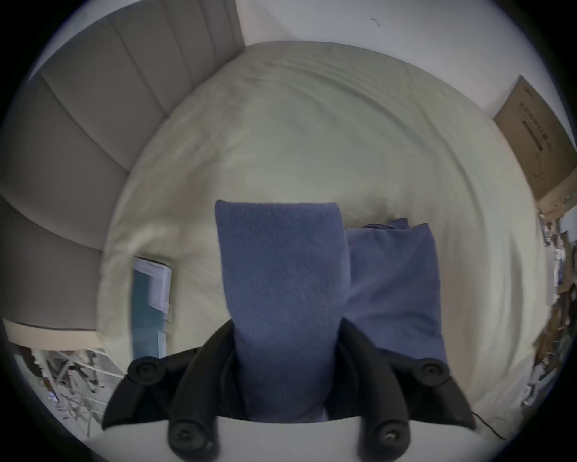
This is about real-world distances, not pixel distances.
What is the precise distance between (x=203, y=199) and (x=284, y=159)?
0.114 metres

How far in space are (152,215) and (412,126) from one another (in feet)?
1.518

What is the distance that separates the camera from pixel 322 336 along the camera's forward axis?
0.230 ft

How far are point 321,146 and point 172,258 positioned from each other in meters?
0.239

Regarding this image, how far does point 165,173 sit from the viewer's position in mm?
217

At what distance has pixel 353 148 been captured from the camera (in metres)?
0.205

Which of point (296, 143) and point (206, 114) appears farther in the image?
point (206, 114)

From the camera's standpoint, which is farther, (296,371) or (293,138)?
(293,138)

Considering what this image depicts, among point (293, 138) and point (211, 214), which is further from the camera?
point (293, 138)

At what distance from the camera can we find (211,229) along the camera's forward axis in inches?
7.21

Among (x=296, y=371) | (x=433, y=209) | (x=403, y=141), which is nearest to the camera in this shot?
(x=296, y=371)

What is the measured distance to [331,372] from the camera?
69 millimetres

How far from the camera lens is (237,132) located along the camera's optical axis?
0.228 metres

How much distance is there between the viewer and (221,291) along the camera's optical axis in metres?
0.162

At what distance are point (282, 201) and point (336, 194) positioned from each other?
6.2cm

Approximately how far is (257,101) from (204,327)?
0.359m

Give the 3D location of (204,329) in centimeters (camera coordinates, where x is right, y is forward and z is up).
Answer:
(-9.1, 15.1, -10.6)

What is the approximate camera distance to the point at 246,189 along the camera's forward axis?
7.67 inches

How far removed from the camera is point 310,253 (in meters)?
0.073

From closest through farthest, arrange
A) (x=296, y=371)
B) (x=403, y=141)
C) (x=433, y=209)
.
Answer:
(x=296, y=371), (x=433, y=209), (x=403, y=141)

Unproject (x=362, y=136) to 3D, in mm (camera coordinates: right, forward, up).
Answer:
(109, 212, 140)

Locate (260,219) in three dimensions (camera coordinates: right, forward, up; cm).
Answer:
(-1.2, 7.4, 0.6)
